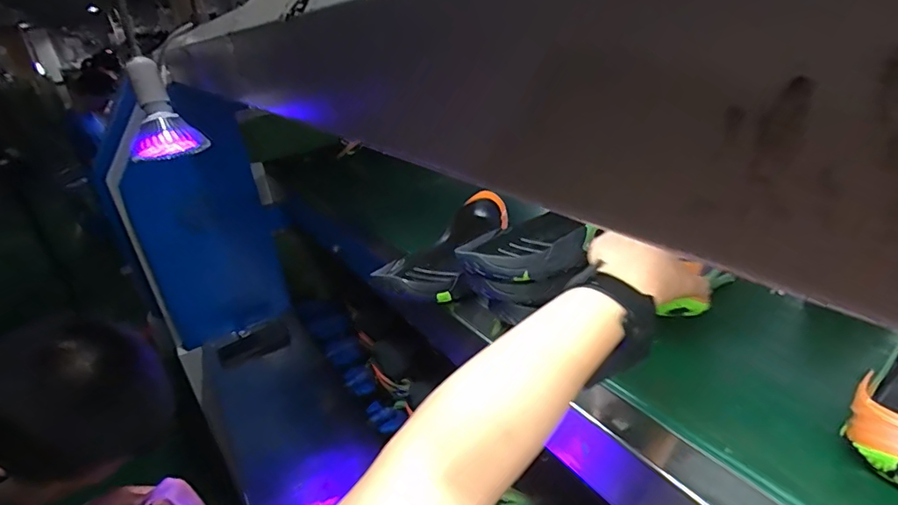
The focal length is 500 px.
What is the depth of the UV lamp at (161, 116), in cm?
62.6
